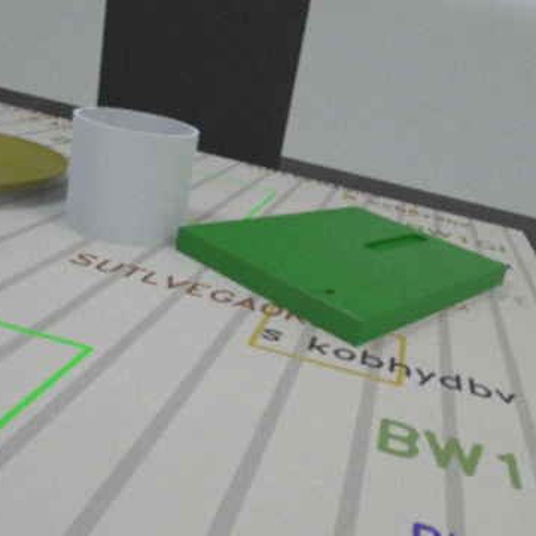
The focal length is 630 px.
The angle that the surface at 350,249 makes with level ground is 0 deg.
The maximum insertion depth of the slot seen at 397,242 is 0.5 cm.
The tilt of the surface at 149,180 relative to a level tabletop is 90 deg.
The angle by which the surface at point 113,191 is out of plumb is 0 deg.
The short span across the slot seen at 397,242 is 1.7 cm.
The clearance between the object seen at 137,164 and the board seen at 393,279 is 0.9 cm.
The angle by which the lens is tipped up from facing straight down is 70 deg.
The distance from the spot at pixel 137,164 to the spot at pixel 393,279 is 18.0 cm.
